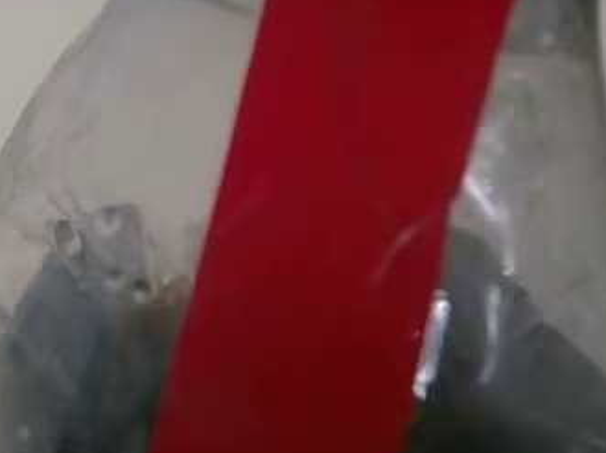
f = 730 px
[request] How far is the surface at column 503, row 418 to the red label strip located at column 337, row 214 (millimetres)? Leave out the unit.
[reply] 27
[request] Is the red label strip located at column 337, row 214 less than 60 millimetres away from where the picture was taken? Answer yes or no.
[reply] No.
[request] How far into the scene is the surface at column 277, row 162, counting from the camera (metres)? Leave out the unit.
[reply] 0.075
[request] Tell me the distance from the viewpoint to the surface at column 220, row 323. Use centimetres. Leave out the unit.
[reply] 7.3
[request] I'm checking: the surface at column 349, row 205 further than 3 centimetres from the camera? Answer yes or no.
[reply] Yes.
